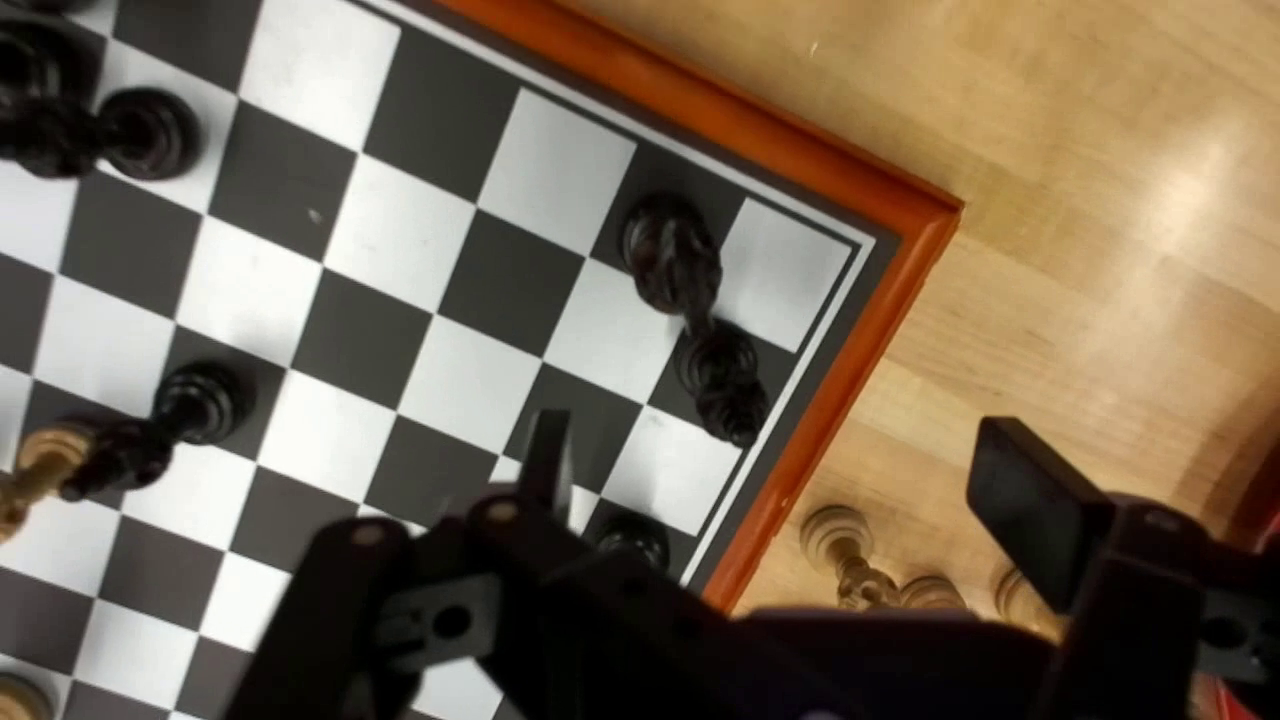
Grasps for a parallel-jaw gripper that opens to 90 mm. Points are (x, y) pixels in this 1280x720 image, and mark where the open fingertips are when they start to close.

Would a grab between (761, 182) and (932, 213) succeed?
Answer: No

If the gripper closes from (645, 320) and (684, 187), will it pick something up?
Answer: Yes

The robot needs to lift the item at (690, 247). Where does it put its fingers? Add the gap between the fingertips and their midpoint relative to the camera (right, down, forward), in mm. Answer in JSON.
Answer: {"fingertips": [[599, 273], [743, 224]], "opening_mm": 47, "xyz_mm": [9, -34, 225]}

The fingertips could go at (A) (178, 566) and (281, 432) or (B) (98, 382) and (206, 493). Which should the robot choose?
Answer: B

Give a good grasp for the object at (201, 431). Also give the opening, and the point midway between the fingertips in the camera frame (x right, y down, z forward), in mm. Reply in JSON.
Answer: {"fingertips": [[148, 356], [155, 527]], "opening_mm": 57, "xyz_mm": [-149, 26, 224]}

